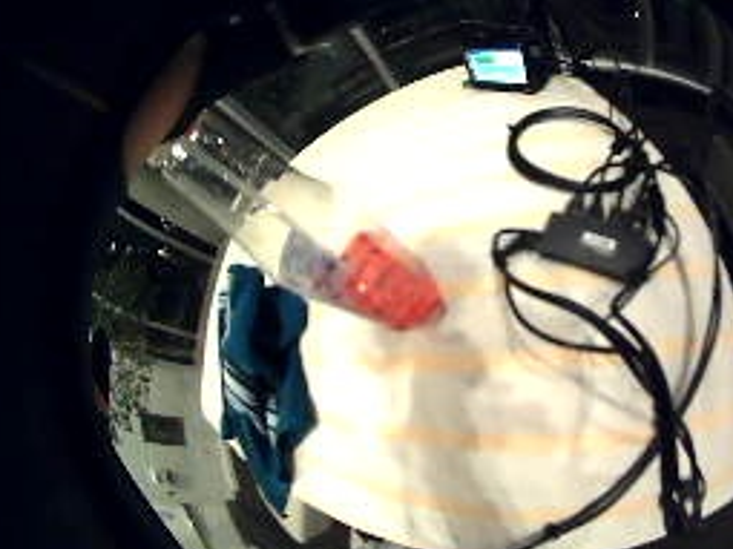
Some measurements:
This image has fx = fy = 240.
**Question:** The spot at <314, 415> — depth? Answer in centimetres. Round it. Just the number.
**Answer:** 26

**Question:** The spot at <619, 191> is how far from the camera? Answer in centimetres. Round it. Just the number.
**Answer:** 11

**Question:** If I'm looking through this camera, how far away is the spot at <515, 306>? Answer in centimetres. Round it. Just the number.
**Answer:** 15

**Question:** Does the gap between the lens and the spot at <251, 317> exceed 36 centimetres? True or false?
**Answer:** False.

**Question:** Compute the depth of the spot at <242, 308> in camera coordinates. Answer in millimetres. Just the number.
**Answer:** 276

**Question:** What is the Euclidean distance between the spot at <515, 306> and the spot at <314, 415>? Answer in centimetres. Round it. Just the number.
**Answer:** 26

